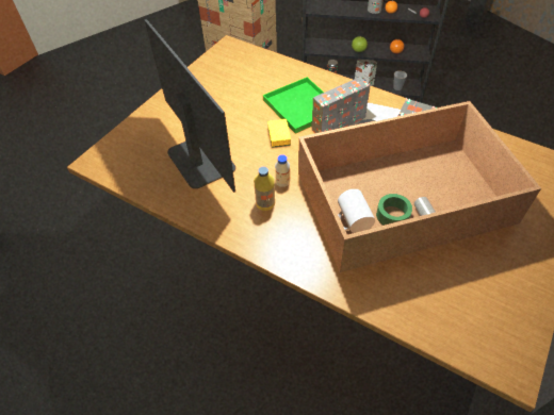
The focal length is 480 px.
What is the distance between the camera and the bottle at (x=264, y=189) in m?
around 1.44 metres
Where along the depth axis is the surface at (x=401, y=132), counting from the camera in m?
around 1.58 metres
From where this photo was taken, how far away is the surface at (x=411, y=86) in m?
around 2.78 metres
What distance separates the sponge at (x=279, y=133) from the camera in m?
around 1.69 metres
